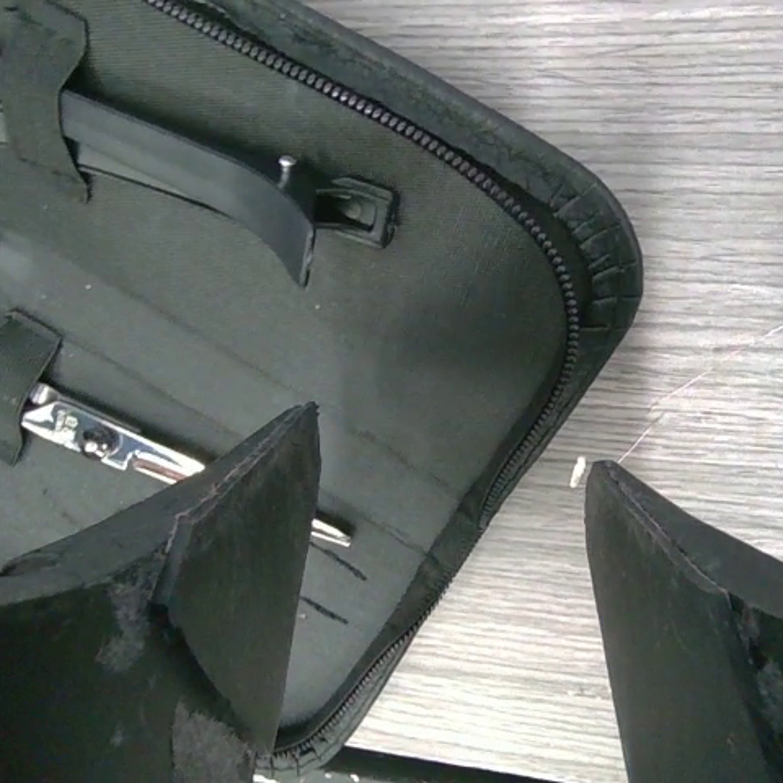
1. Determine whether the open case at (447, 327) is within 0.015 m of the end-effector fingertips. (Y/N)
N
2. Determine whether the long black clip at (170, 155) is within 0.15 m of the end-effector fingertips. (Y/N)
Y
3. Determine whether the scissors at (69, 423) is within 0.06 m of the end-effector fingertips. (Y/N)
N
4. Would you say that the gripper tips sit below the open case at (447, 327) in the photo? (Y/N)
Y
